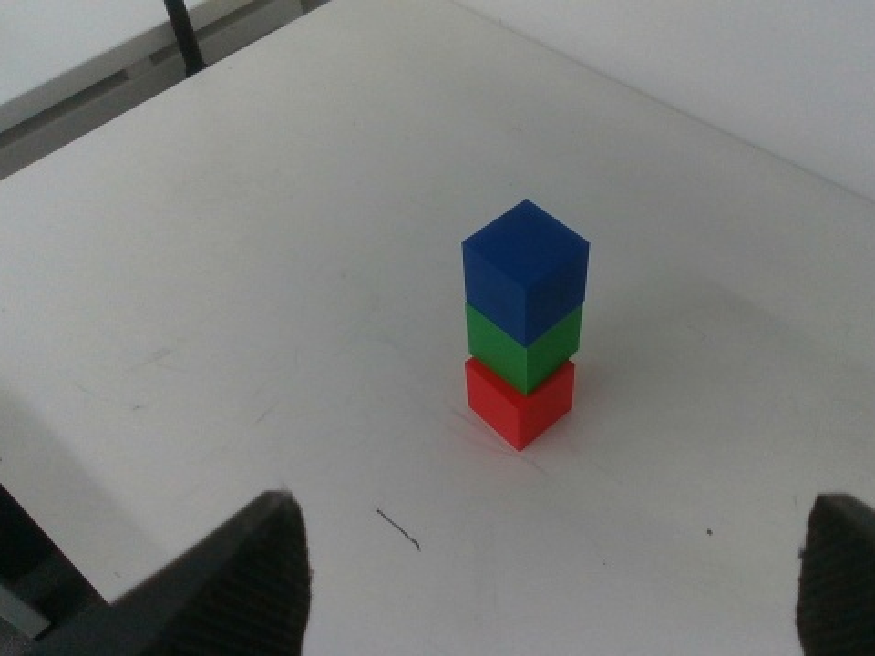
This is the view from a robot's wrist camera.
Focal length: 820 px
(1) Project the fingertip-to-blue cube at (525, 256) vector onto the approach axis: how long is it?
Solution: 322 mm
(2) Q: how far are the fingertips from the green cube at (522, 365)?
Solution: 358 mm
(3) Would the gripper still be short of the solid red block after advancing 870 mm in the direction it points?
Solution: Nope
